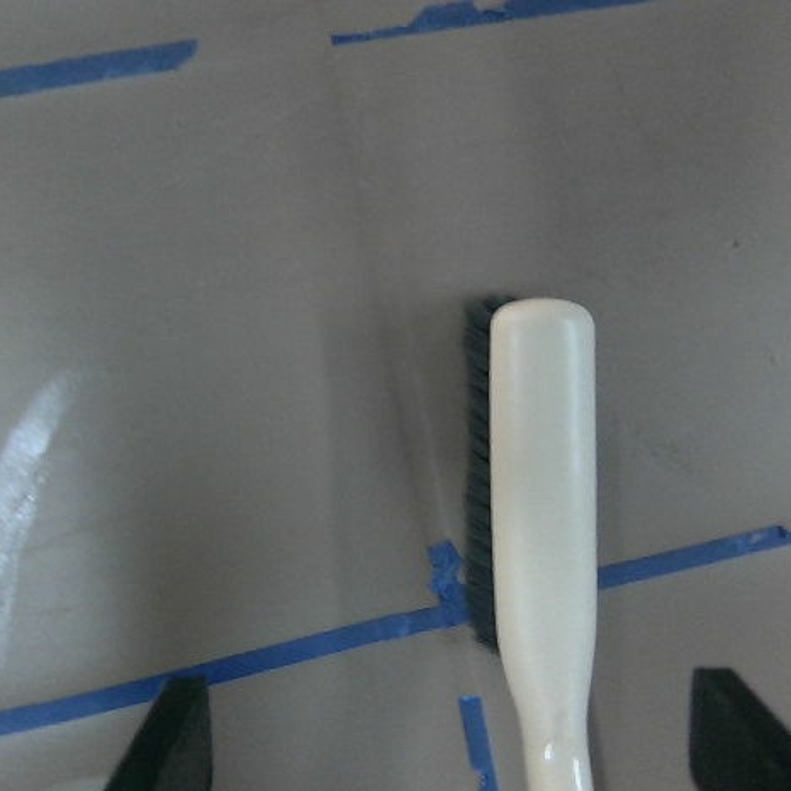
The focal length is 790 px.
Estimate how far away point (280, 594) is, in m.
0.325
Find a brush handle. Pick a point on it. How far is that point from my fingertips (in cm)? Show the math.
Where the fingertips would meet: pixel (444, 692), depth ≈ 16.0 cm
Brush handle: pixel (542, 442), depth ≈ 28.3 cm
Forward = object depth − fingertip depth = 28.3 − 16.0 = 12.3 cm
Right of the fingertips ≈ 4.5 cm
Down from the fingertips ≈ -4.6 cm
Total distance = √(forward² + right² + down²) = √(12.3² + 4.5² + (-4.6)²) = 13.9 cm
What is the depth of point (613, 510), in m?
0.340
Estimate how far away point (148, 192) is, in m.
0.306
